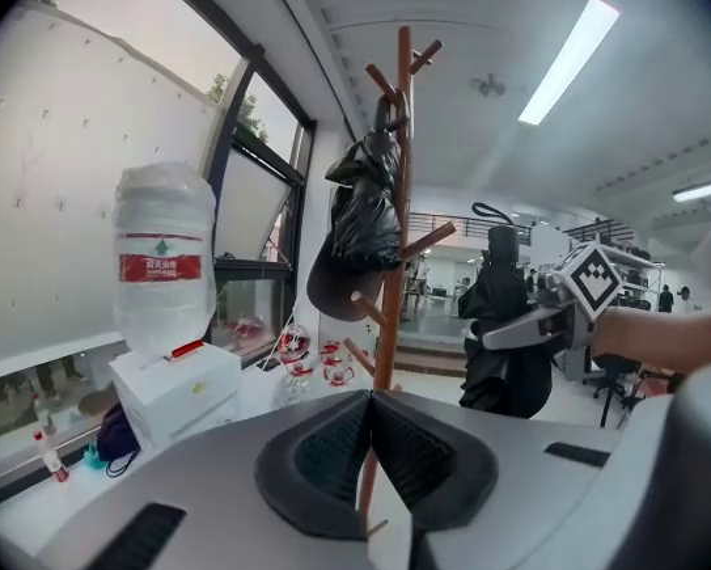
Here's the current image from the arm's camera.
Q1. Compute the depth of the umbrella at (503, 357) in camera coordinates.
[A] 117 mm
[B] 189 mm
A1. [B]

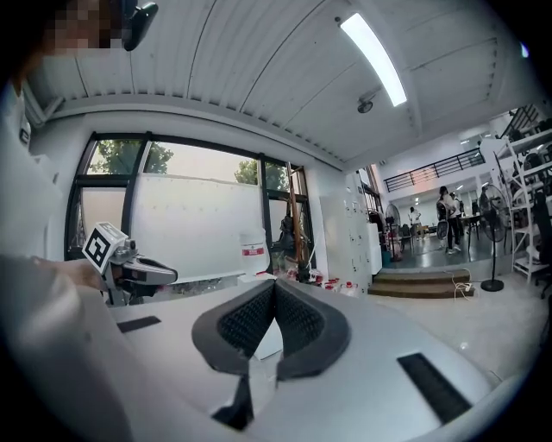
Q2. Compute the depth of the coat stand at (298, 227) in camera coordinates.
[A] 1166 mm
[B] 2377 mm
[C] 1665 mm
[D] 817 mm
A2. [D]

